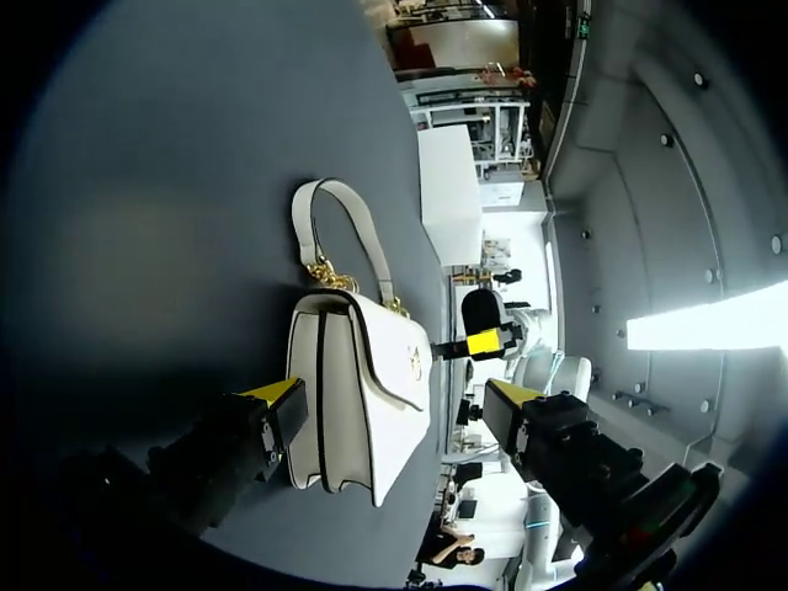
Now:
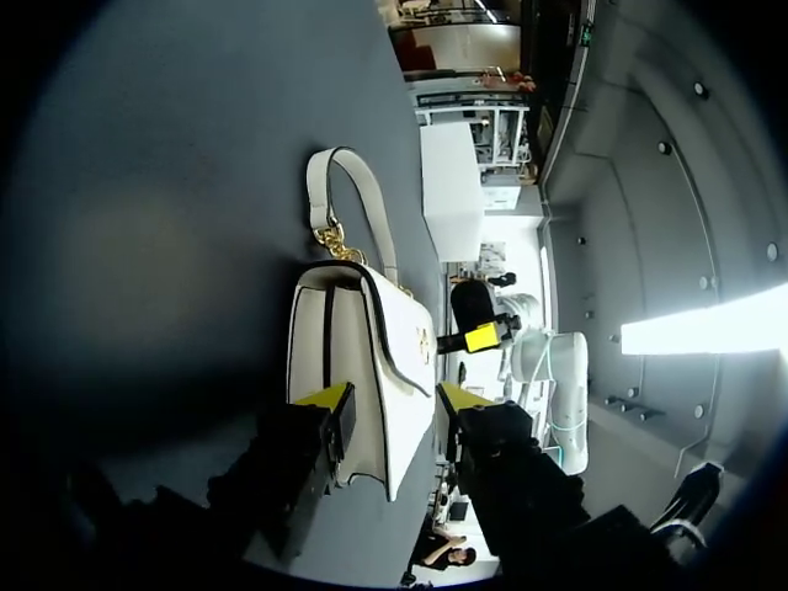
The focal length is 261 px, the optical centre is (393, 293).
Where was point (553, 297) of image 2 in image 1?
[559, 291]
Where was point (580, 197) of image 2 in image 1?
[583, 191]
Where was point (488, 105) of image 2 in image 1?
[488, 101]
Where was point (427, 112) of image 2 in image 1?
[428, 111]
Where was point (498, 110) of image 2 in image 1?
[498, 106]
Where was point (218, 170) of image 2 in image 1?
[200, 228]
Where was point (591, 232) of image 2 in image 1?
[595, 226]
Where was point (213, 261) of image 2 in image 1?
[206, 315]
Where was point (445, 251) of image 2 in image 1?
[446, 255]
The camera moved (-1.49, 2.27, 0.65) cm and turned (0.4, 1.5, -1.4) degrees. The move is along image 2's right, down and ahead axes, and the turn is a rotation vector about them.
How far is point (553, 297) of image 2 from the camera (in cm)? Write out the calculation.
Match in image 1: (559, 291)
Lens distortion: too large to triangulate
Estimated depth ≈ 457.3 cm
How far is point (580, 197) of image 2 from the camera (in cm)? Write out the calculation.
Match in image 1: (583, 191)
Lens distortion: too large to triangulate
Estimated depth ≈ 342.8 cm
